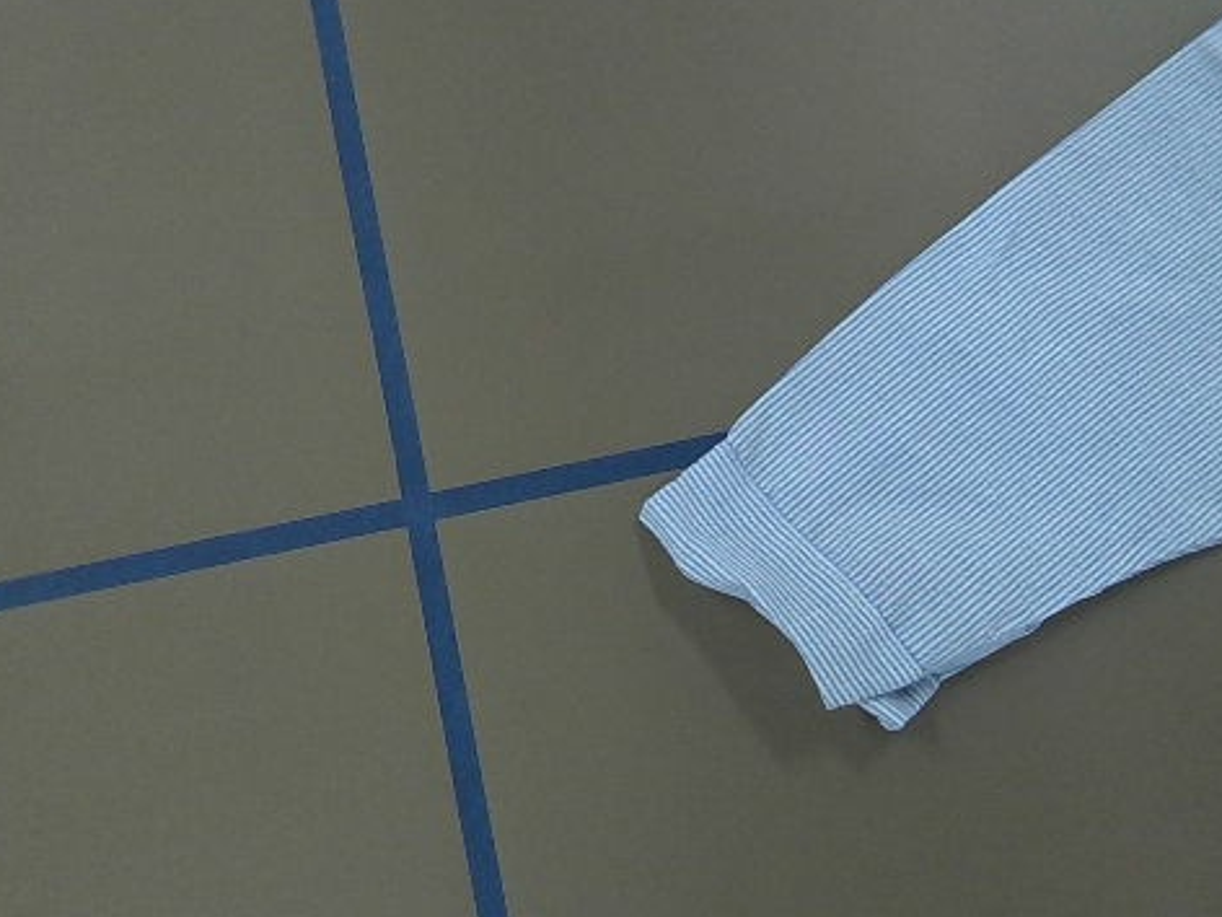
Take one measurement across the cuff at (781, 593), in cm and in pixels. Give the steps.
True span: about 11.1 cm
Opposite edges: (679, 479), (898, 724)
Span in pixels = sqrt((898 - 679)^2 + (724 - 479)^2) = 329 px
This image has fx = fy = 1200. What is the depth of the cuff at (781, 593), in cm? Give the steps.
Distance = focal length * true span / span in pixels = 1200 * 11.1 / 329 = 40.5 cm
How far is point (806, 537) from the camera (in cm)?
41.9
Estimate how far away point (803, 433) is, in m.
0.43
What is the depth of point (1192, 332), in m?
0.44
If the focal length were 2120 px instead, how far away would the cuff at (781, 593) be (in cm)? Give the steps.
Distance = focal length * true span / span in pixels = 2120 * 11.1 / 329 = 71.5 cm
